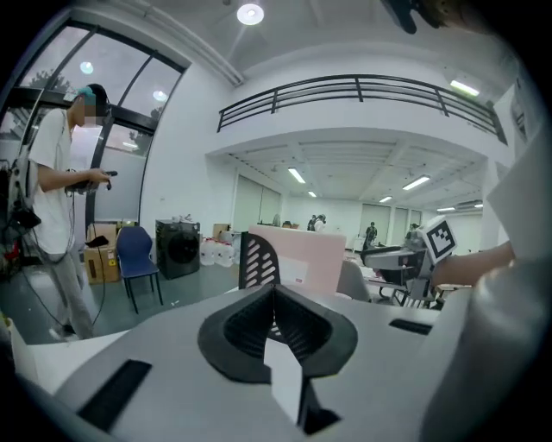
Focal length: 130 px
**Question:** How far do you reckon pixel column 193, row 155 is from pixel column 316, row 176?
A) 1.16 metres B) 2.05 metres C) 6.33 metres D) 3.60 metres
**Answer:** D)

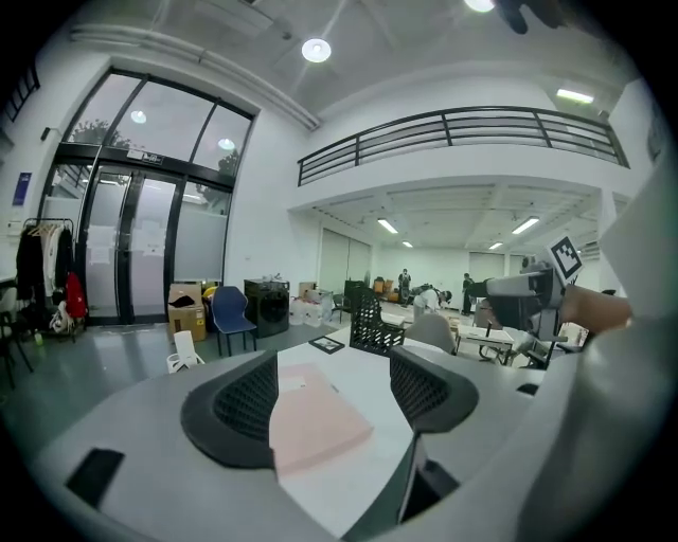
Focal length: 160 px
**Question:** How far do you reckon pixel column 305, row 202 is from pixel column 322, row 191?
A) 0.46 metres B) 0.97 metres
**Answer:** A)

